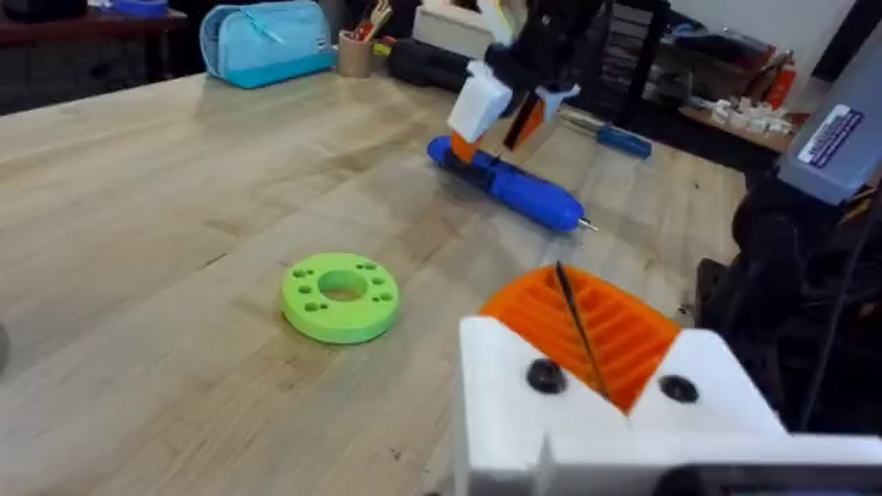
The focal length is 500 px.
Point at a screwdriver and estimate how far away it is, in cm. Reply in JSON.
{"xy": [534, 197], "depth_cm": 52.6}
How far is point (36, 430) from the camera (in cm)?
26.4
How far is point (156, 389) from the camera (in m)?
0.298
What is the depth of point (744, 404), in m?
0.086
